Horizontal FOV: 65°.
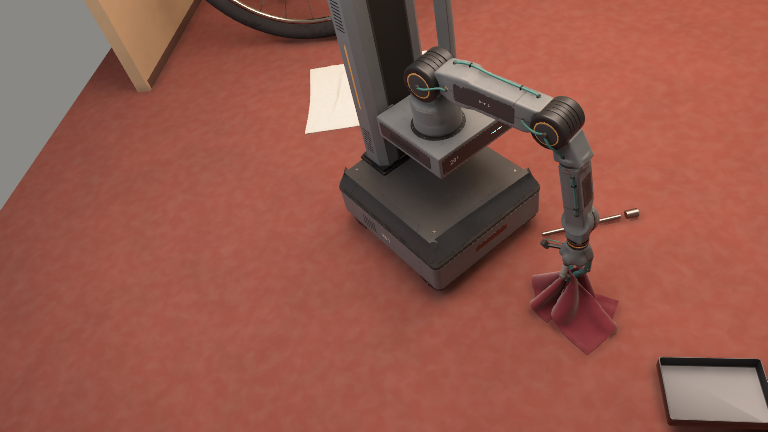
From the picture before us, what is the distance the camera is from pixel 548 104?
1436 mm

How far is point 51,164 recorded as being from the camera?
9.224 ft

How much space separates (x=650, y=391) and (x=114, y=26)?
2.67 metres

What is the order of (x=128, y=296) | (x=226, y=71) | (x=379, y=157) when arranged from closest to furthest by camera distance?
(x=379, y=157) < (x=128, y=296) < (x=226, y=71)

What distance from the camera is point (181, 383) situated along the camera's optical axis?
76.10 inches

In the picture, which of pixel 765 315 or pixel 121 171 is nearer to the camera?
pixel 765 315

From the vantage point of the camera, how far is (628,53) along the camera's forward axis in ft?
8.62

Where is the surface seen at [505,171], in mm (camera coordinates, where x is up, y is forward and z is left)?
(144, 1947, -393)

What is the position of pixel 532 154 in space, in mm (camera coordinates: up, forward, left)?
(238, 2331, -575)

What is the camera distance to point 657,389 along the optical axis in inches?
65.60

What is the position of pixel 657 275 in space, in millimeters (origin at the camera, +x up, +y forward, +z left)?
(-187, 1897, -861)

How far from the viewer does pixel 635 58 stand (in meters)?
2.60

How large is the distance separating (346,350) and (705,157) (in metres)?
1.46

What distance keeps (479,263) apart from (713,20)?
1.67m

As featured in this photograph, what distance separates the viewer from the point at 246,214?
2.38 meters

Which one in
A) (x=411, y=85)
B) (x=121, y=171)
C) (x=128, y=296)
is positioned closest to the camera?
(x=411, y=85)

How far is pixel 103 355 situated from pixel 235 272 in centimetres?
51.5

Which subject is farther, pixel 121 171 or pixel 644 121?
pixel 121 171

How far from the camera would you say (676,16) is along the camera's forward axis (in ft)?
9.00

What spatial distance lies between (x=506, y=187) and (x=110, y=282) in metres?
1.50

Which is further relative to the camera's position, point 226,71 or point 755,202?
point 226,71

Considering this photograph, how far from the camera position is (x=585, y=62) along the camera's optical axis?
2.64 metres

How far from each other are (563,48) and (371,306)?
154.4 centimetres
